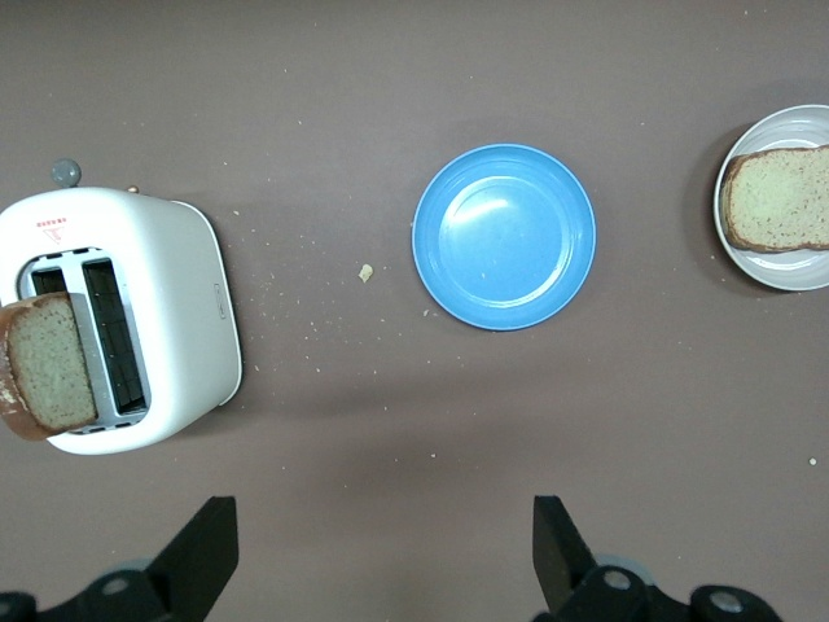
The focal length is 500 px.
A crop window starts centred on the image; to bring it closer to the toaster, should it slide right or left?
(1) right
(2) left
(2)
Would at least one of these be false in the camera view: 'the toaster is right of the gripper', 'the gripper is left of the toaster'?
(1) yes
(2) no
(1)
